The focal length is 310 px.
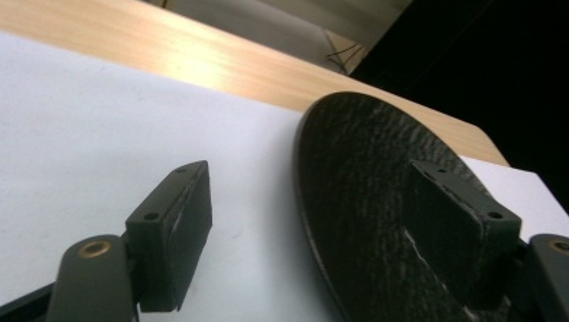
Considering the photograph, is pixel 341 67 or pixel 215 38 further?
pixel 341 67

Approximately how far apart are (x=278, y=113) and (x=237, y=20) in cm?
163.2

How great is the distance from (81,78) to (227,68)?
117 millimetres

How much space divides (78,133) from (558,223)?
0.510m

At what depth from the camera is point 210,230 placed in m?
0.126

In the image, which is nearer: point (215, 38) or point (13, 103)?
point (13, 103)

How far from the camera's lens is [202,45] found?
23.6 cm

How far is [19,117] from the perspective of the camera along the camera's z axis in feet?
0.366

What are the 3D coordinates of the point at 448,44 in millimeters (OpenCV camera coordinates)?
(653, -467, 1258)

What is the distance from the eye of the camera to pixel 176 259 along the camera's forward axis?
2.81 inches

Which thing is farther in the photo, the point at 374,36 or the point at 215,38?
the point at 374,36

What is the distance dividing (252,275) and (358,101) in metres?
0.148

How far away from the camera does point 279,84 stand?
0.265 meters

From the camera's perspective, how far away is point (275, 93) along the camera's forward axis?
253 millimetres

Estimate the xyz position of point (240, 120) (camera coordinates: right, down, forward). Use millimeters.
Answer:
(-25, -23, 178)

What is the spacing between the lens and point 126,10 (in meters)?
0.210

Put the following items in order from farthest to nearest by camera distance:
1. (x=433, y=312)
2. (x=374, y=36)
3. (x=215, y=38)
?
(x=374, y=36) > (x=215, y=38) > (x=433, y=312)

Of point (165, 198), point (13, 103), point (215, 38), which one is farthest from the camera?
point (215, 38)

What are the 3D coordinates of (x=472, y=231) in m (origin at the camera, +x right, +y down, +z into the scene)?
(0.043, 0.016, 0.072)

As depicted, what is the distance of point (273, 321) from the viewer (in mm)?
123

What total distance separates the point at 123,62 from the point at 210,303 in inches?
5.86

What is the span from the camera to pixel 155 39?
21.0 centimetres

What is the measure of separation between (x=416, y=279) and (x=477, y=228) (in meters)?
0.120
